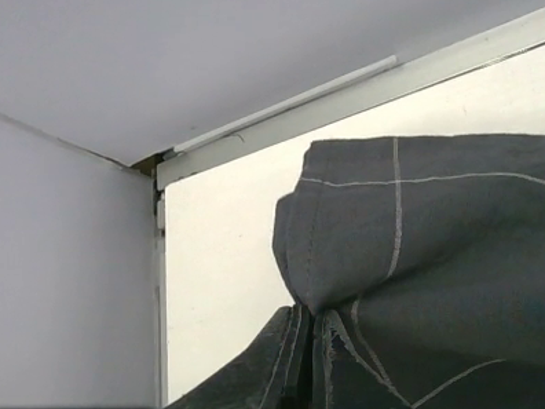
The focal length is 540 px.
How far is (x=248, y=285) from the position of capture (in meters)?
0.315

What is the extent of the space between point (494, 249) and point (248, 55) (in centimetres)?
18.5

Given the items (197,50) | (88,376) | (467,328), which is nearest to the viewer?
(467,328)

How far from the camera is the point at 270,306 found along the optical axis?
0.303 m

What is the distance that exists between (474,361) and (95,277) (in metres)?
0.266

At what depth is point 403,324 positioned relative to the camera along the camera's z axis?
165mm

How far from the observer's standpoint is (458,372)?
0.538 feet

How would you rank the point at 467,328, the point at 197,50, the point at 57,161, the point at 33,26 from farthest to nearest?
the point at 57,161, the point at 197,50, the point at 33,26, the point at 467,328

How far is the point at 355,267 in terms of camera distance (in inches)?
6.48

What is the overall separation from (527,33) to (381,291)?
175mm

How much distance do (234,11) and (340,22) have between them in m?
0.054

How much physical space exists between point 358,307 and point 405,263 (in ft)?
0.068

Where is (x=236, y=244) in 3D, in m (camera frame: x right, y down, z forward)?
(-0.022, 0.024, 0.329)

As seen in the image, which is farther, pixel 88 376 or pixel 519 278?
pixel 88 376

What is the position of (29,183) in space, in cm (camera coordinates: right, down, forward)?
(-14.5, -1.1, 34.3)

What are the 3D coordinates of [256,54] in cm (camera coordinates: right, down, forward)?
(-0.8, -8.1, 30.7)

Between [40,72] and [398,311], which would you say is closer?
[398,311]

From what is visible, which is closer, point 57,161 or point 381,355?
point 381,355

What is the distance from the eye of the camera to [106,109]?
1.132 ft

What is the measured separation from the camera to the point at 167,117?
35.8 centimetres

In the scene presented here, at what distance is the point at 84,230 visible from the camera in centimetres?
36.6

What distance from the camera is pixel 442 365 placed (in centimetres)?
16.5

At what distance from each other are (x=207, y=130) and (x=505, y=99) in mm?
195
